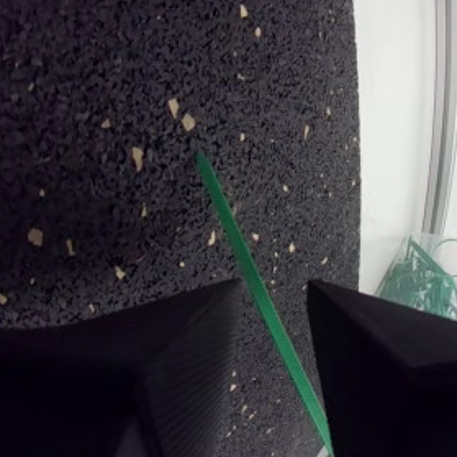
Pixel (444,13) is 0 cm above the floor.
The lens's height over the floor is 9 cm.
